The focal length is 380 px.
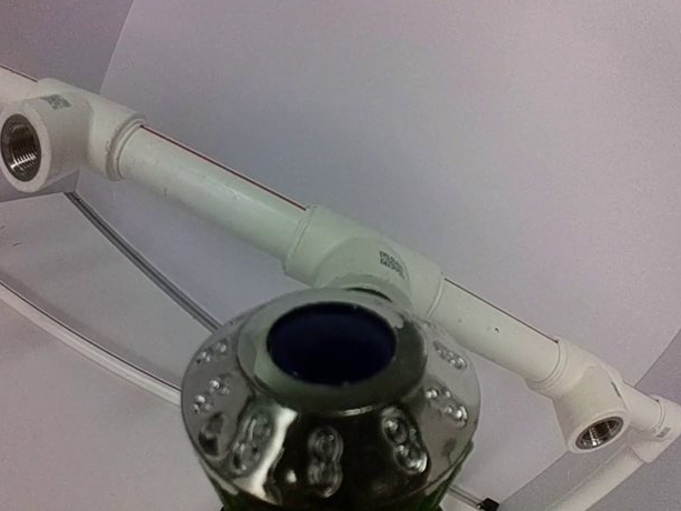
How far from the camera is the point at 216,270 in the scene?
2.174ft

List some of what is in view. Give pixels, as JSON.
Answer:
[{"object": "smooth blue cap", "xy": [331, 343]}]

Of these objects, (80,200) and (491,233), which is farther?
(80,200)

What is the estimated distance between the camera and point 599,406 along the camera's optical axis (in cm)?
15.2

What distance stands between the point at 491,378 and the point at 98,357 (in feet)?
1.901

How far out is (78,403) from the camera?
15.00 inches

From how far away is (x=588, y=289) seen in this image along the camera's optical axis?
454 millimetres

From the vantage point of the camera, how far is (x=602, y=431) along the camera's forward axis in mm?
156

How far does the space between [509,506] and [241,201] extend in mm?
699

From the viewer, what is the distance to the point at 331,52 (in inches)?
19.93

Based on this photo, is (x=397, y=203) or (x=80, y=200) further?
(x=80, y=200)

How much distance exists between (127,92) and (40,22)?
0.246 m

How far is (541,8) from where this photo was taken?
1.272ft

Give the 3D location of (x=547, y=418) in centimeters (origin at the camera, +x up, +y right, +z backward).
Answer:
(-25.8, 32.9, -51.2)

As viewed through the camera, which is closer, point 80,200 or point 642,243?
point 642,243

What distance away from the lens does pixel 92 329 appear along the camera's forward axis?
1.610 ft

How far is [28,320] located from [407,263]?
22.25 inches

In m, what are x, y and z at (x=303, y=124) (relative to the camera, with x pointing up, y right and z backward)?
(0.194, -0.054, -0.546)
